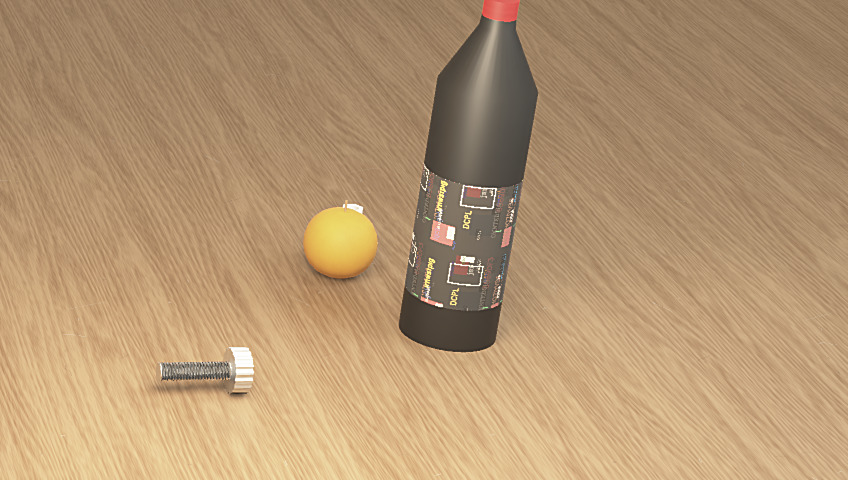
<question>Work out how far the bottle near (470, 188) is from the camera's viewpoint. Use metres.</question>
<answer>2.20</answer>
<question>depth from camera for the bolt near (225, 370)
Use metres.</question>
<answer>2.10</answer>
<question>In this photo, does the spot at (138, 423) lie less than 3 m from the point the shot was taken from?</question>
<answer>Yes.</answer>
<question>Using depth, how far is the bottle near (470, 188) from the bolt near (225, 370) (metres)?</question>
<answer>0.27</answer>
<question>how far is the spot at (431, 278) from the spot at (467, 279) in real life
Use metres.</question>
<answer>0.03</answer>
